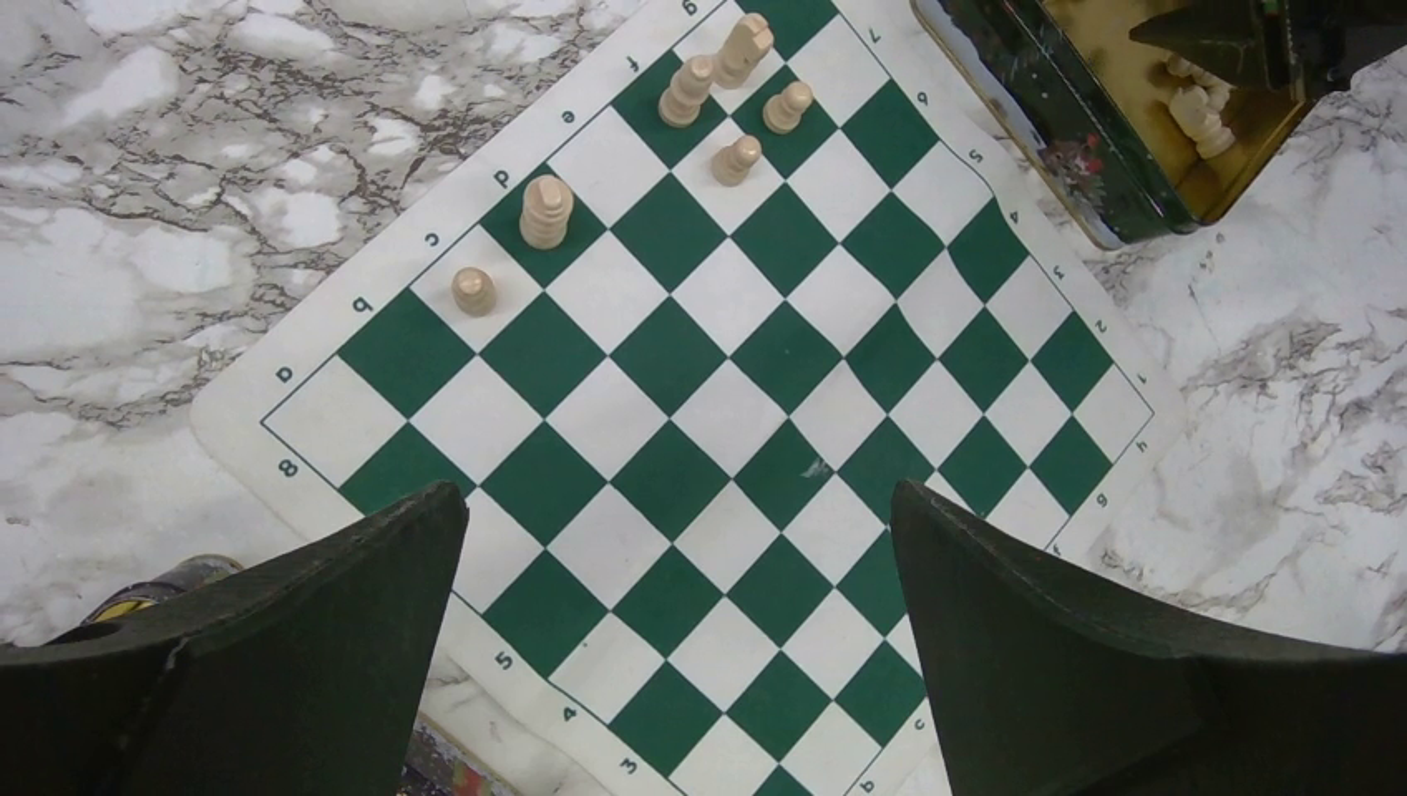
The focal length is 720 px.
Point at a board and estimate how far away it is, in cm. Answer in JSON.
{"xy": [818, 332], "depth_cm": 32.3}
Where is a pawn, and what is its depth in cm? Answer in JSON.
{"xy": [783, 108], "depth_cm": 30.3}
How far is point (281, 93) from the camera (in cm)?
26.7
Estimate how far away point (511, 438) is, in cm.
28.9
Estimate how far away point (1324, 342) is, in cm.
40.9
